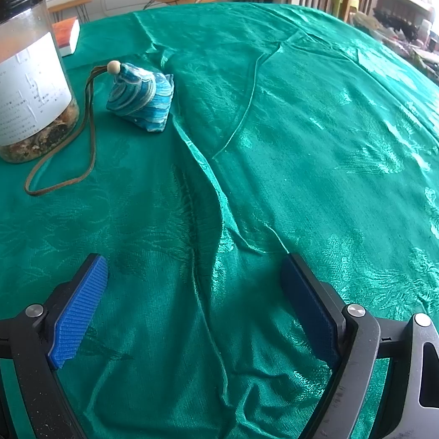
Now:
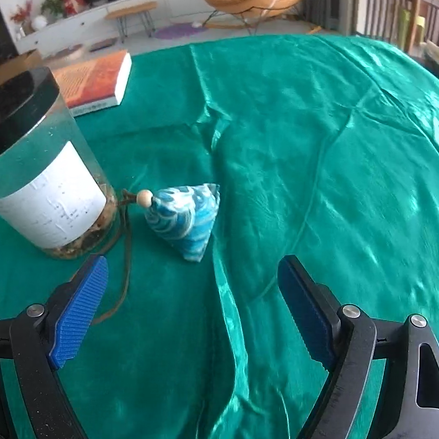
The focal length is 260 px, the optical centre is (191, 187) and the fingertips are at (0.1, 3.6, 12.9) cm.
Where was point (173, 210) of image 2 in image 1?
[138, 76]
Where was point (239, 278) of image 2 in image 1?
[201, 138]
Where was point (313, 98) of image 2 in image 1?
[245, 37]
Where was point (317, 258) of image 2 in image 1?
[268, 125]
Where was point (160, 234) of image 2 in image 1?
[124, 110]
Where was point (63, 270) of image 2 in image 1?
[26, 171]
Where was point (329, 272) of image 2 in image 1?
[281, 133]
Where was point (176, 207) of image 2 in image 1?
[141, 74]
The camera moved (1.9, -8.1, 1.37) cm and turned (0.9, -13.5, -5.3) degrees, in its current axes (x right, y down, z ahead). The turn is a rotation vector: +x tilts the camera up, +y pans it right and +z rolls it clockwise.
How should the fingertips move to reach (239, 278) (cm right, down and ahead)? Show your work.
Match in image 1: (201, 138)
Lens distortion: small
Without the rotation = (201, 138) rotated by (-0.9, 13.5, 5.3) degrees = (268, 144)
Disparity in y = 144 - 278 = -134 px
Pixels from centre = 144 - 187 = -43 px
Depth = (focal length · move down - pixels from centre · move ahead) / disparity = (260 · (-8.1) - (-43) · 1.37) / (-134) = (-2106 - (-58.91)) / (-134) = -2047.09 / (-134) = 15.3 cm
Right of the camera ≈ 3.0 cm
Down from the camera ≈ 5.7 cm
From the fingertips = (right, down, depth) - fingertips = (3.0, 5.7, 15.3) - (0.1, 3.6, 12.9) = (2.9, 2.1, 2.4) cm
Would closing now pinch that exact spot? no
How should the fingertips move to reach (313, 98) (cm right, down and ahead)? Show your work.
Match in image 1: (245, 37)
Lens distortion: too large to triangulate
Depth ≈ 25.3 cm
Right of the camera ≈ 13.5 cm
Down from the camera ≈ -9.9 cm
From the fingertips = (right, down, depth) - fingertips = (13.5, -9.9, 25.3) - (0.1, 3.6, 12.9) = (13.4, -13.5, 12.4) cm
Would closing now pinch that exact spot? no
